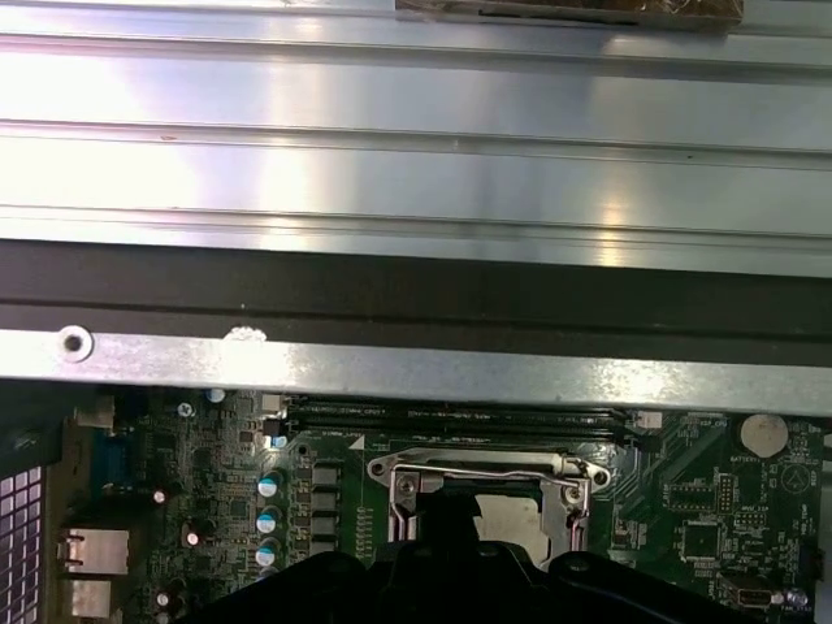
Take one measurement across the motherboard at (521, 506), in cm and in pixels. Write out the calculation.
Physical size ≈ 31.0 cm
Edge pixels: (86, 506), (819, 506)
Apparent size = 819 − 86 = 733 px
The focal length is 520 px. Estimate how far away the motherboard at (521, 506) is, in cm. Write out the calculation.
Distance from the camera = focal length × physical size / apparent size = 520 × 31.0 / 733 = 22.0 cm
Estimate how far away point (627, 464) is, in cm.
22.1
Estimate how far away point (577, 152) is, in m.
0.243
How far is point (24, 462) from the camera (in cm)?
17.4
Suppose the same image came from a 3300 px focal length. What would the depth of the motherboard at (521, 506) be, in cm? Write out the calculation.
Distance from the camera = focal length × physical size / apparent size = 3300 × 31.0 / 733 = 139.6 cm
